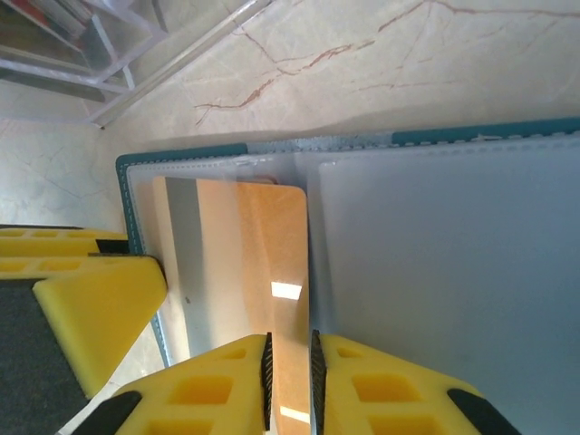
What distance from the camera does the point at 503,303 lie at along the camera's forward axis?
0.245ft

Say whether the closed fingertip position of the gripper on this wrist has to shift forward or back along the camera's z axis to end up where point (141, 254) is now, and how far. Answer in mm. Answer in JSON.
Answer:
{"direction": "forward", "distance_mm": 39}

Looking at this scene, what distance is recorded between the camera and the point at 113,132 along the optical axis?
0.444 feet

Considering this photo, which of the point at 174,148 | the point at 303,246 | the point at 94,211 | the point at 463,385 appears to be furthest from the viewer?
the point at 94,211

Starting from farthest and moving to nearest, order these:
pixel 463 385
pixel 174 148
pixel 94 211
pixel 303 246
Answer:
pixel 94 211, pixel 174 148, pixel 303 246, pixel 463 385

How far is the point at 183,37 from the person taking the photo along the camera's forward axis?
4.08 inches

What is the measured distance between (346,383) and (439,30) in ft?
0.229

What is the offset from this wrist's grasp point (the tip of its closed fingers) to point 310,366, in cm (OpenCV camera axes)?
(0.6, 0.7, 0.8)

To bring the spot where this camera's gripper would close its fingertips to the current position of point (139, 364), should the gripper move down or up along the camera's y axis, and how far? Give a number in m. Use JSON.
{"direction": "down", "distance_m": 0.041}

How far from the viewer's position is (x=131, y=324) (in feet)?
0.353

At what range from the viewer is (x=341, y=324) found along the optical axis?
9.7 centimetres

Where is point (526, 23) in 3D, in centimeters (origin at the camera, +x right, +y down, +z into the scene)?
(4.2, -3.4, 6.2)

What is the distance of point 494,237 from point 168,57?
4.02 inches

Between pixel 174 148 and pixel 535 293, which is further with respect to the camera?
pixel 174 148

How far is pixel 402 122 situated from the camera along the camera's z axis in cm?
7.8

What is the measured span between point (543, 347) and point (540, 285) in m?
0.014

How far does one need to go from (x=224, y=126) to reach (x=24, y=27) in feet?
0.165

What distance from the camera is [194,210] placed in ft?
0.365

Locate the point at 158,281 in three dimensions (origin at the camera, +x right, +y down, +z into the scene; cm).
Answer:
(-4.4, 2.1, 12.1)

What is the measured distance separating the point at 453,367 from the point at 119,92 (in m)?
0.133

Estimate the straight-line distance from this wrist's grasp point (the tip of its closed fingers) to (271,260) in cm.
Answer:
2.5

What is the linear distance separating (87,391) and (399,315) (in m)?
0.085

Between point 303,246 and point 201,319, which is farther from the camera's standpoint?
point 201,319

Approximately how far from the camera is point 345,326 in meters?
0.096

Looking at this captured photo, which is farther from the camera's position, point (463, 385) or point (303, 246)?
point (303, 246)

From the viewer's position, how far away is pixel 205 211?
109mm

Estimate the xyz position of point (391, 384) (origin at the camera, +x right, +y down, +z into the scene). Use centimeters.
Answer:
(2.1, 3.3, 7.0)
